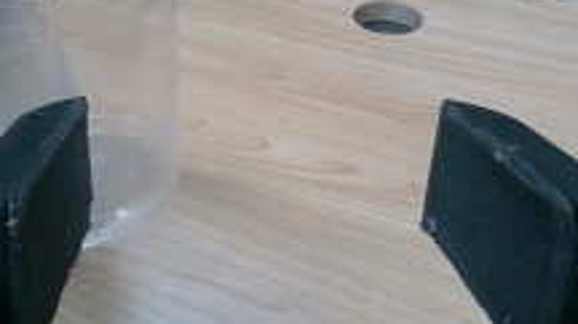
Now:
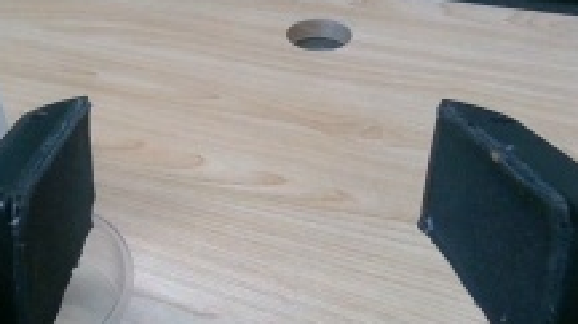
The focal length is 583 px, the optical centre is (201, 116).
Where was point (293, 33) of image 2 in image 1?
[359, 14]
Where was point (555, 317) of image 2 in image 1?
on the gripper
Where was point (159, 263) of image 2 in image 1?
[223, 249]
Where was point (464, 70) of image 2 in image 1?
[546, 64]
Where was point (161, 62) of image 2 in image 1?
[221, 39]
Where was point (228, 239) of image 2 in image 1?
[296, 228]
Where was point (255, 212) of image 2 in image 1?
[324, 202]
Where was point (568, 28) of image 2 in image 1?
out of view
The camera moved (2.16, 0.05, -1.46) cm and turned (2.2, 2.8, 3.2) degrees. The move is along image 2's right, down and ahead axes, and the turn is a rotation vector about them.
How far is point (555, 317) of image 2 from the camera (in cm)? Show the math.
In image 1: it moves with the camera, so can't triangulate
Depth ≈ 7.0 cm
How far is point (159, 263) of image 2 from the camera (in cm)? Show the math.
In image 1: (223, 249)
Lens distortion: small
With the camera's turn undone = (223, 249) rotated by (-2.2, -2.8, -3.2) degrees = (203, 272)
Parallax in x = 203 - 159 = 44 px
Pixels from centre = 203 - 201 = 2 px
Depth = (focal length * move right - pixels from centre * move ahead) / parallax = (583 * 2.16 - 2 * (-1.46)) / 44 = (1259.28 - (-2.92)) / 44 = 1262.2 / 44 = 28.7 cm
